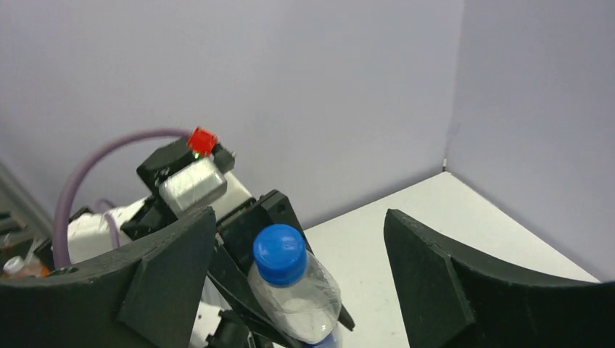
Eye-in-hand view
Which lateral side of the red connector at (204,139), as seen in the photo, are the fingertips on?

right

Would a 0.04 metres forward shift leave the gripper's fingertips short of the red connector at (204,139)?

Yes.

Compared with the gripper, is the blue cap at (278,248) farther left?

Yes.

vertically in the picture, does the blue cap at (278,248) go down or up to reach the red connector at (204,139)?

up

